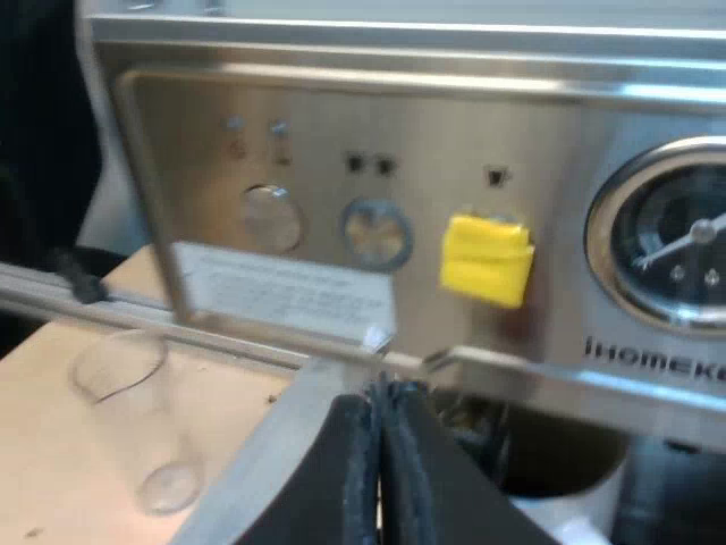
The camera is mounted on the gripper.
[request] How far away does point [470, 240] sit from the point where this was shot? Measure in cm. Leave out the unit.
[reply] 16.5
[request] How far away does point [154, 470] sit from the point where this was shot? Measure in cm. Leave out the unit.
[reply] 41.5
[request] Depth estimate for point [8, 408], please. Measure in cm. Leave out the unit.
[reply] 53.4
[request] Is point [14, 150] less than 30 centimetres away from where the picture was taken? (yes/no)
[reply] no
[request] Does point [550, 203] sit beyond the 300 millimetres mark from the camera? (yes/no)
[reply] no
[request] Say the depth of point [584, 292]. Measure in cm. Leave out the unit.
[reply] 16.6
